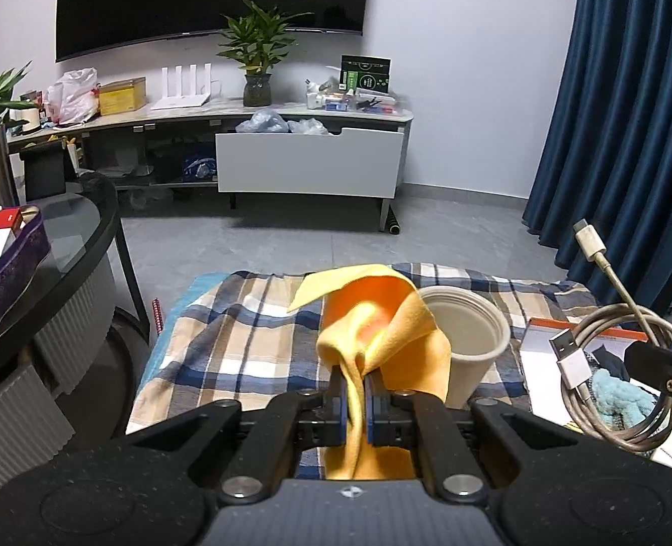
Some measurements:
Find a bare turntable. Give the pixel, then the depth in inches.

I don't see a bare turntable.

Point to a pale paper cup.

(472,343)

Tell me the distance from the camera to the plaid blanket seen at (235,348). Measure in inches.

The picture puts the plaid blanket seen at (235,348) at a depth of 14.8 in.

